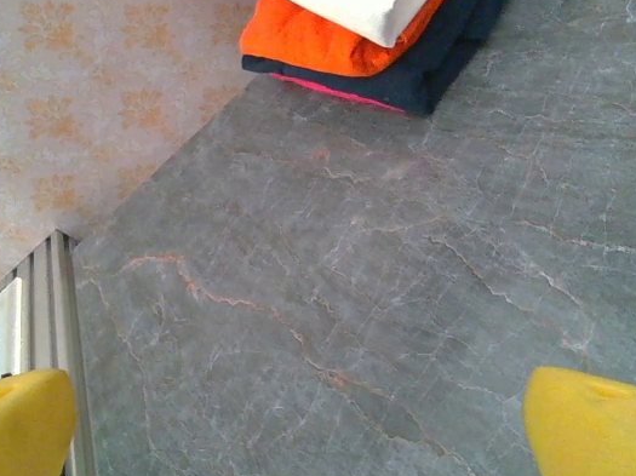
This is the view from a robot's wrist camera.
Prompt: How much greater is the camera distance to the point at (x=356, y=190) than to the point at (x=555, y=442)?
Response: 25.3 cm.

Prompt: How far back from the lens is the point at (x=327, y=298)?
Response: 30.9 cm.

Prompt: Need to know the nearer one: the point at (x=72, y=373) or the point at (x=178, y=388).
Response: The point at (x=178, y=388).

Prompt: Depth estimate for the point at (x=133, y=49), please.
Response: 48.3 cm.

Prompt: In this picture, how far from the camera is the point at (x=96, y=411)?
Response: 36.9 cm.

